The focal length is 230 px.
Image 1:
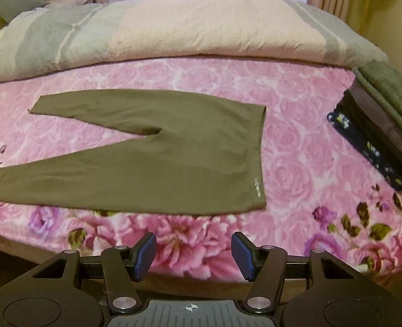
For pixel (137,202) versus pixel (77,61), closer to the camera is pixel (137,202).
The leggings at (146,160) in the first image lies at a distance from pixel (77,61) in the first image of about 67 cm.
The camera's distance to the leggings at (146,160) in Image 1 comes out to 52 cm.
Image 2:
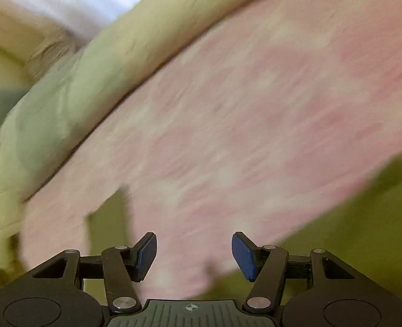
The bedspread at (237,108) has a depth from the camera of 27 cm.
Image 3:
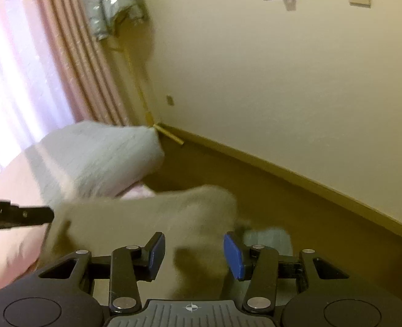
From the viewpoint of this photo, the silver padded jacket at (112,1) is 111 cm away.
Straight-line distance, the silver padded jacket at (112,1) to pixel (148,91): 94 cm.
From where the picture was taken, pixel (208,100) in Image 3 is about 150 cm away.
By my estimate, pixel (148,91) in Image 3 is 195 cm from the camera.
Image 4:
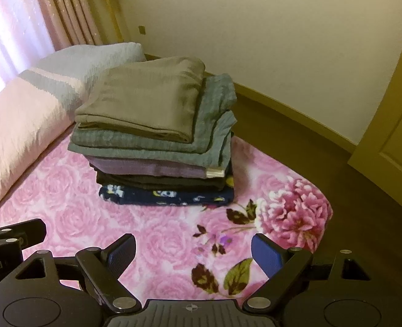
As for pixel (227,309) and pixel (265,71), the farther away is pixel (265,71).
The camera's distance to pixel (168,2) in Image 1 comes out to 100 cm.
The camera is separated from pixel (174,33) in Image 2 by 43 cm.
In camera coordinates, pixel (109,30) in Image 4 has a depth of 180 cm.
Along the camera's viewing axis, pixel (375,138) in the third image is 79 cm out.
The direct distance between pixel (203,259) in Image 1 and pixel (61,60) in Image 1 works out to 99 cm.
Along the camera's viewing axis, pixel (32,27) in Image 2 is 111 cm out.
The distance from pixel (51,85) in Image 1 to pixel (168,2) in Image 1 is 74 cm.
